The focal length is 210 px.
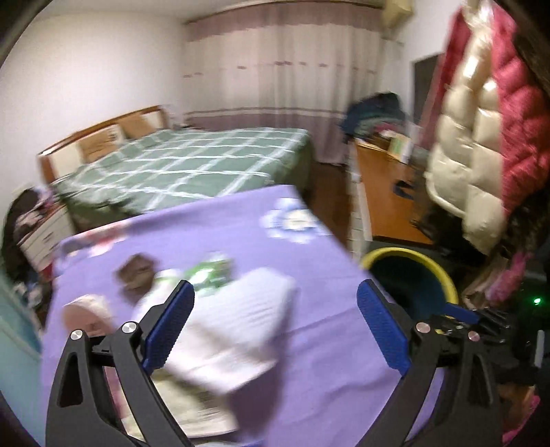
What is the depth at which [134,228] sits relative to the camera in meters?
0.412

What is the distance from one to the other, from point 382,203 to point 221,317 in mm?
880

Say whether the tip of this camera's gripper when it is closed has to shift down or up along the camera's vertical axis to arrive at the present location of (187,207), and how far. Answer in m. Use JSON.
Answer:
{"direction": "up", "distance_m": 0.078}

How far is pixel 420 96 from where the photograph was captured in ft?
3.411

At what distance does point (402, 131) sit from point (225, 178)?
5.951 feet

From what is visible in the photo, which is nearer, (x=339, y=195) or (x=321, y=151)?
(x=339, y=195)

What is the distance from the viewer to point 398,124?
1698mm

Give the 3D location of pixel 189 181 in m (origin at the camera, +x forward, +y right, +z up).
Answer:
(1.065, -0.451, 0.245)

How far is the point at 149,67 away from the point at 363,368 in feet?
11.413

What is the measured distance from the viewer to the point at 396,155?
4.679 ft

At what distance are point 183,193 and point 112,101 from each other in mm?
2152

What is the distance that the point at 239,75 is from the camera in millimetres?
2512

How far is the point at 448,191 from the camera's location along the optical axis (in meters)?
0.384

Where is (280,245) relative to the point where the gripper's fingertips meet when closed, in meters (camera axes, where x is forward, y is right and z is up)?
(0.253, 0.014, 0.001)

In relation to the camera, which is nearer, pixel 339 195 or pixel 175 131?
pixel 339 195

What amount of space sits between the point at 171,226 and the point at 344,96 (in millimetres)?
2846

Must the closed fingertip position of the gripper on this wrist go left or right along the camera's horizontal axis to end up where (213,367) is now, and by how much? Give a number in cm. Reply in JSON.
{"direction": "left", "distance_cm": 4.9}

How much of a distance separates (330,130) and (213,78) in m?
1.968

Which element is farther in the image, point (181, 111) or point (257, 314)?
point (181, 111)

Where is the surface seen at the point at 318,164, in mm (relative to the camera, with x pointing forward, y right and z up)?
(2935, 657, 907)

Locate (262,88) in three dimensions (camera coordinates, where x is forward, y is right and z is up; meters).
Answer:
(2.571, -0.143, 1.980)

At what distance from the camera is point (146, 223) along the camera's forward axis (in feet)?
1.381

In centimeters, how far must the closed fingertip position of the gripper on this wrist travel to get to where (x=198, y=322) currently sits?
11.5

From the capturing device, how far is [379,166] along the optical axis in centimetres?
128.0

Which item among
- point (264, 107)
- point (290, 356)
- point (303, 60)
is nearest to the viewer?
point (290, 356)

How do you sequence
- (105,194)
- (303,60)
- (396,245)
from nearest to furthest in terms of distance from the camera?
(396,245), (105,194), (303,60)

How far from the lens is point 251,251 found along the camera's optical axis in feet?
1.222
